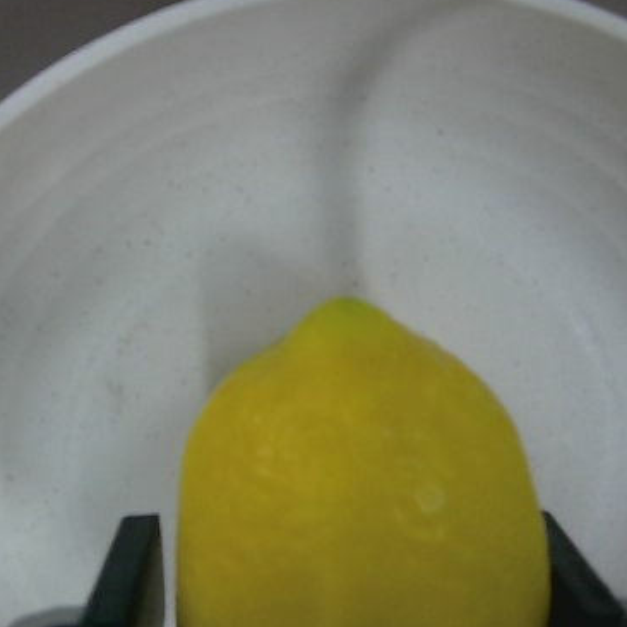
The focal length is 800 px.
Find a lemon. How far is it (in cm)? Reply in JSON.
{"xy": [348, 521], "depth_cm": 11.2}
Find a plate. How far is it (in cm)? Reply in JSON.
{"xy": [153, 281], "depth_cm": 15.3}
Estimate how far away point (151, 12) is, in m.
0.144
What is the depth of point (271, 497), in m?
0.116
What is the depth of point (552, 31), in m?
0.130
